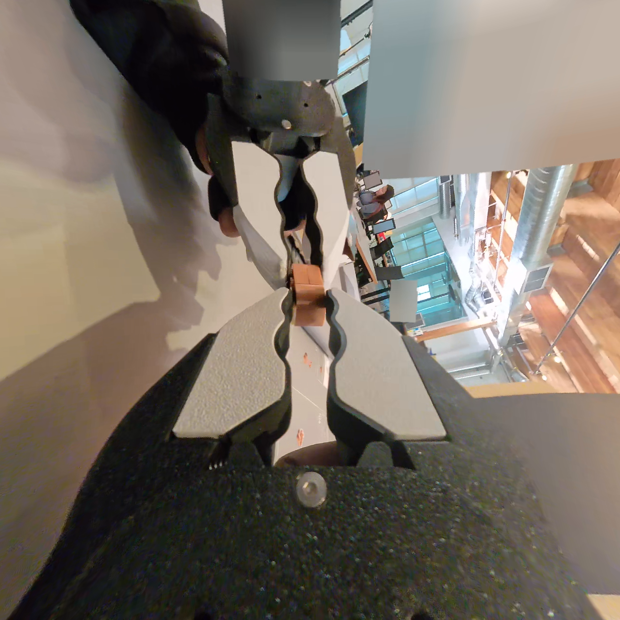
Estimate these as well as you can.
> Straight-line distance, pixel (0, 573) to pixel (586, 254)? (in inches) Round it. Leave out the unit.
219
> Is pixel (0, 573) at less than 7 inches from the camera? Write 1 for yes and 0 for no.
1
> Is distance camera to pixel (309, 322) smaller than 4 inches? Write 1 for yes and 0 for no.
0
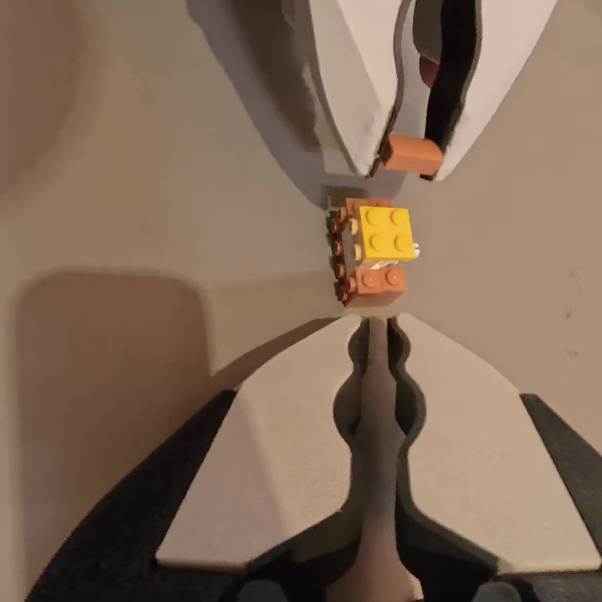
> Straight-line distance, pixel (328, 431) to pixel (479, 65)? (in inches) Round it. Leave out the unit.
4
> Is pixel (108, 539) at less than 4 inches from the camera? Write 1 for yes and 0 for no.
1
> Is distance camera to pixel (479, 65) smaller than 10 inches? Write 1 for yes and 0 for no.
1
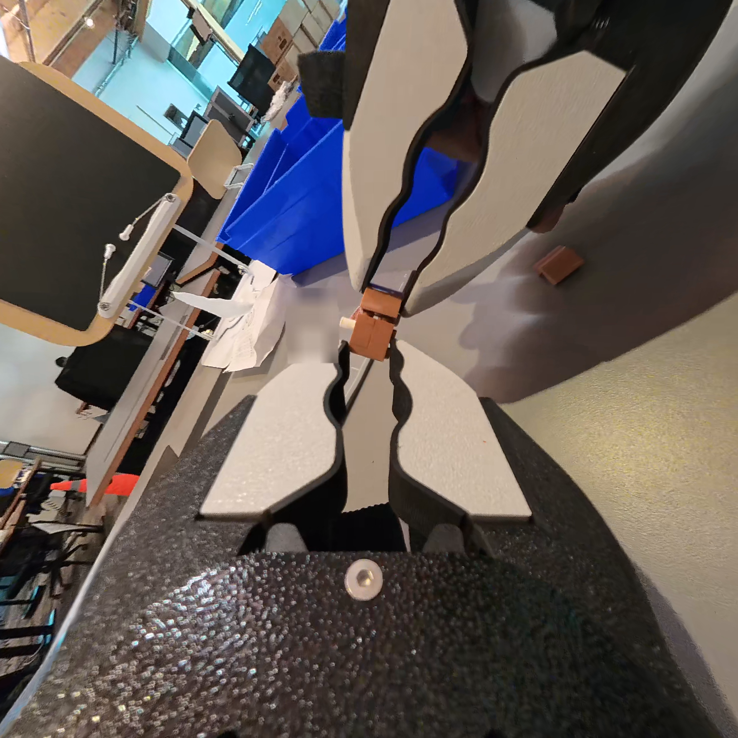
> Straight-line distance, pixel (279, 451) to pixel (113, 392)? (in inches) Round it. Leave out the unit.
114
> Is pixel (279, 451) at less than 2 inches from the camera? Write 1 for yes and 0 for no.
0
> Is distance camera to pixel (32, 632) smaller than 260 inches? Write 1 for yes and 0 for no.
1
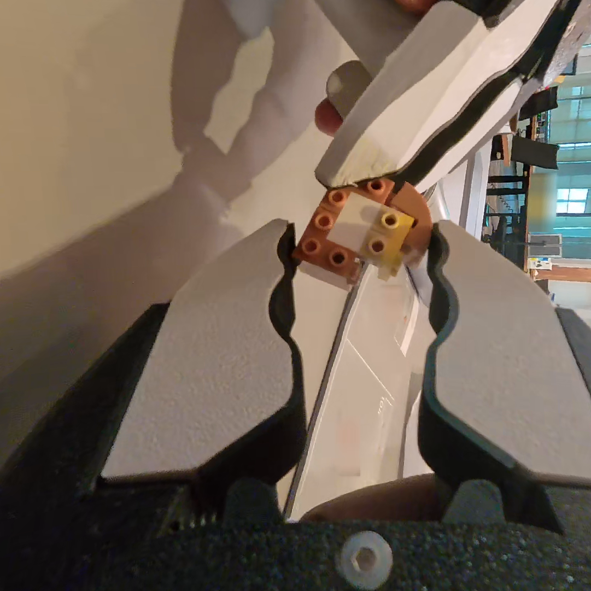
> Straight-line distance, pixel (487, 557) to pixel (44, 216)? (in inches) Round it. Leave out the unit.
4
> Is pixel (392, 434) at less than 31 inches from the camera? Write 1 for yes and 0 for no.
1
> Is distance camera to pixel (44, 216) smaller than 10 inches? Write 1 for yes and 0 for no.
1
